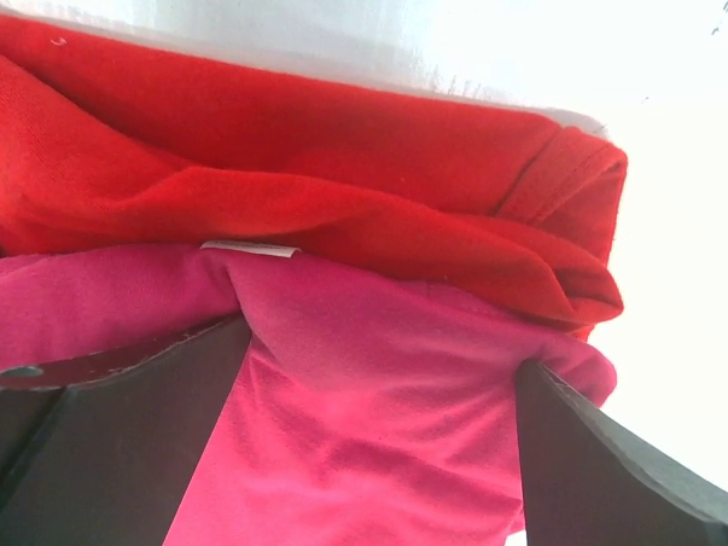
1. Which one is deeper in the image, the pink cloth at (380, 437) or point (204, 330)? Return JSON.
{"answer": "pink cloth at (380, 437)"}
